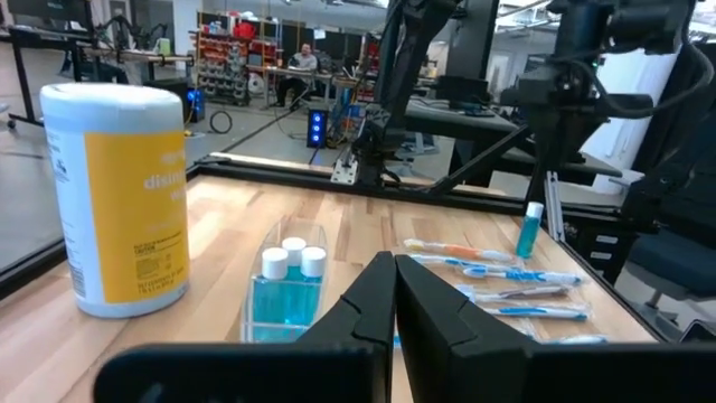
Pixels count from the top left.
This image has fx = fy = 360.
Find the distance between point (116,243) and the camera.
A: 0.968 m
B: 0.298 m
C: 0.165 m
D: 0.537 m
B

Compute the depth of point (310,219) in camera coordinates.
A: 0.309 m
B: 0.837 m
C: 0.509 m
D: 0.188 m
C

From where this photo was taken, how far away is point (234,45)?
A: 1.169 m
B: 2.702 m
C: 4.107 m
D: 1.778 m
C

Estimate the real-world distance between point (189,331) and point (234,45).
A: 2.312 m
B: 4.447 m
B

